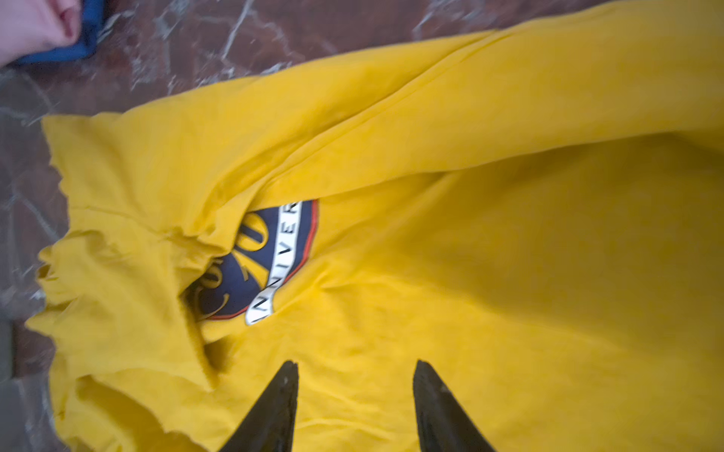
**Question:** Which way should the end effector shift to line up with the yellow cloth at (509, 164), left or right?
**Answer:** right

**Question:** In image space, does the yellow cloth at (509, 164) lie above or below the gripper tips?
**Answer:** above

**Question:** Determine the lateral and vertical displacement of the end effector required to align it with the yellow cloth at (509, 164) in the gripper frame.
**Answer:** 0.091 meters to the right and 0.052 meters up

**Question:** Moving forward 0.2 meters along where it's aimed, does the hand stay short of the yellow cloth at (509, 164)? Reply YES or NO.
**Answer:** NO

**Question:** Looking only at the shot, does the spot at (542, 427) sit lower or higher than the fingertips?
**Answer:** lower

